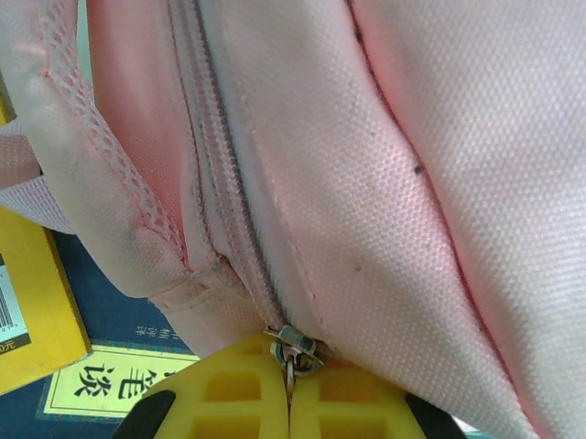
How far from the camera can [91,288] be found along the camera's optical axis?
0.17m

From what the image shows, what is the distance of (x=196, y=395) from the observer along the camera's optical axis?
6.3 centimetres

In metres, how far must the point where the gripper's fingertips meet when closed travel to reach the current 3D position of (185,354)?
0.10

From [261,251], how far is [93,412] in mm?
146

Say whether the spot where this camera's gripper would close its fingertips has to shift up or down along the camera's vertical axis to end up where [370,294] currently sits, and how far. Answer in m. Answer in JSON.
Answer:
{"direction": "up", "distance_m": 0.023}

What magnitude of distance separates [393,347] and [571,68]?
47 millimetres

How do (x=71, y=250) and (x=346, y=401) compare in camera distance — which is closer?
(x=346, y=401)

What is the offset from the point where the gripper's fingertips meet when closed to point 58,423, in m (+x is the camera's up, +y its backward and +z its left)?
(-0.054, -0.062, 0.101)

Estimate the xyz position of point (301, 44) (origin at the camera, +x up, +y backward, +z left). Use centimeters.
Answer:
(2.6, -5.3, -0.2)

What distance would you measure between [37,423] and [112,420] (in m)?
0.03

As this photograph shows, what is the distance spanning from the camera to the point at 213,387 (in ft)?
0.22

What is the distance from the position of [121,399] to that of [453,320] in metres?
0.16

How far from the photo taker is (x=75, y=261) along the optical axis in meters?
0.17

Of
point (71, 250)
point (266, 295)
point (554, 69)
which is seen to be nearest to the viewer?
point (554, 69)

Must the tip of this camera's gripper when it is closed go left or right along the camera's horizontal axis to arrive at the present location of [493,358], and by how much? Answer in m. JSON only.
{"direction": "right", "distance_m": 0.031}

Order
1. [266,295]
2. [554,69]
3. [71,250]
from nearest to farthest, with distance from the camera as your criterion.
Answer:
[554,69], [266,295], [71,250]

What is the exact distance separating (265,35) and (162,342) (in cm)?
15.7

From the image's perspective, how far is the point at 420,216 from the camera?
5.4 centimetres

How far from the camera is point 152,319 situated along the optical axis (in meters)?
0.17

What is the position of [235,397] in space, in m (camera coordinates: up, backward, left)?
(-0.035, -0.072, 0.010)

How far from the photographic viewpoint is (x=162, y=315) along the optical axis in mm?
175

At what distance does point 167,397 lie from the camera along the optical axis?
0.202 ft

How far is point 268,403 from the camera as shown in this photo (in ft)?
0.20

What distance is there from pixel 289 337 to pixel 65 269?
0.14 m

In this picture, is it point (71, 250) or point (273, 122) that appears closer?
point (273, 122)

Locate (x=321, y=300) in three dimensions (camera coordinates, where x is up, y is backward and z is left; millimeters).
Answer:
(-13, -62, -6)

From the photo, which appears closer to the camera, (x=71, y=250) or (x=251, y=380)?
(x=251, y=380)
